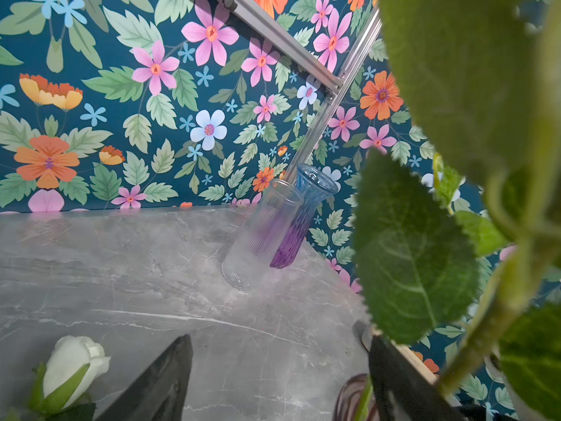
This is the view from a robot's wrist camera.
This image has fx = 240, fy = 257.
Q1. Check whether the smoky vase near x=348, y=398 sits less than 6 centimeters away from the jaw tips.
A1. No.

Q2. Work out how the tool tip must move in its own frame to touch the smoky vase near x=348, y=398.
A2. Right 4.4 centimeters; down 8.2 centimeters; forward 2.6 centimeters.

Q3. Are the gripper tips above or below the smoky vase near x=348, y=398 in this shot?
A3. Above.

